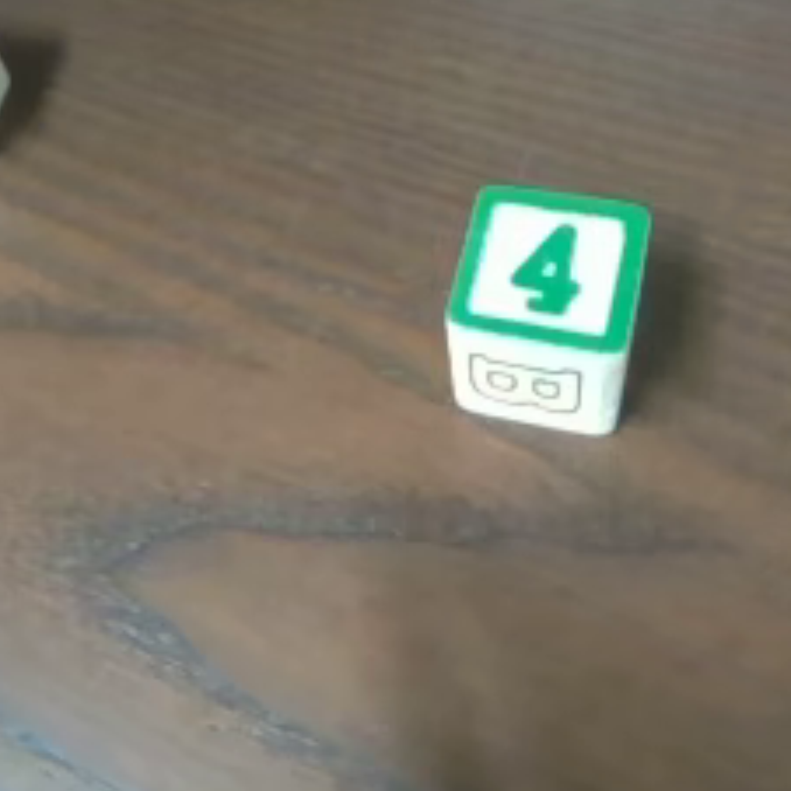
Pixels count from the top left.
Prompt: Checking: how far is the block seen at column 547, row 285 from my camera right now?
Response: 18.7 centimeters or so.

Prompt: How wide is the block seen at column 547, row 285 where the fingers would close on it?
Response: Roughly 2.9 centimeters.

